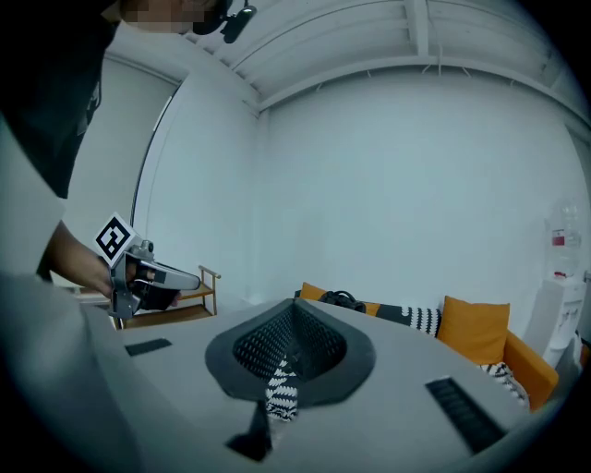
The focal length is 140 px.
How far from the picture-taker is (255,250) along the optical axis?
1.387 metres

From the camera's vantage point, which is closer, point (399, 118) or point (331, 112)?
point (399, 118)

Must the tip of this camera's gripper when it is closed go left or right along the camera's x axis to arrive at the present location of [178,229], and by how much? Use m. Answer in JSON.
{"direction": "left", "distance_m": 0.893}

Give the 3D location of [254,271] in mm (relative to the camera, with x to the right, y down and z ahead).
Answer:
(-444, 385, 1379)

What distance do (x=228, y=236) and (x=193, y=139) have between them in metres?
0.918

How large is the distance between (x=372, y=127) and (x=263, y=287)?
1.716 metres

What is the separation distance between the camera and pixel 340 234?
98.8 centimetres

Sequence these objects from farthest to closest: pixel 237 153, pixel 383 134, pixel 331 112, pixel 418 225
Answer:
pixel 237 153 → pixel 331 112 → pixel 383 134 → pixel 418 225

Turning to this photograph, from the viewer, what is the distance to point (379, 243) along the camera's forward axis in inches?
33.41

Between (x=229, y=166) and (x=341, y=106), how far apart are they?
1208 millimetres

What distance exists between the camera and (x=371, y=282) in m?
0.854

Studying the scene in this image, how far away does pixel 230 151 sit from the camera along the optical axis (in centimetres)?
119.5

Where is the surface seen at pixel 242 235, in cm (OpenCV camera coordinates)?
(-56.5, 1.4, 137.5)

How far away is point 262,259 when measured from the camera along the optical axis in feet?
4.373

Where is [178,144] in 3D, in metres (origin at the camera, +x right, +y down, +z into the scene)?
(-0.929, -0.697, 0.783)

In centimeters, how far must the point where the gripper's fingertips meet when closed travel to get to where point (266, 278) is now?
128.5

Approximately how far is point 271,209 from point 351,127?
1026 mm

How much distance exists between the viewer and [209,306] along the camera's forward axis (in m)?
1.019

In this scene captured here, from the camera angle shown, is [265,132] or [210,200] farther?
[265,132]

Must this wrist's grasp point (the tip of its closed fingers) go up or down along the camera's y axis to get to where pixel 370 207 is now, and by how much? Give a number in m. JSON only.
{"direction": "up", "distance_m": 0.234}

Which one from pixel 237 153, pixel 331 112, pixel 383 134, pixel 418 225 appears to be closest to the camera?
pixel 418 225

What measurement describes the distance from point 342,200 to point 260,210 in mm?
798

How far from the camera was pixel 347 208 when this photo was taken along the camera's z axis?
0.971m

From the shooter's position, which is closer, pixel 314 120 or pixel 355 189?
pixel 355 189

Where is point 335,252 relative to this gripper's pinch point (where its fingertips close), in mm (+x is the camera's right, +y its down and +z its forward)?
(284, 85, 890)

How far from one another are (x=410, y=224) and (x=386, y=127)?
0.760 metres

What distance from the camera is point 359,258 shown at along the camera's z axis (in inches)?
35.80
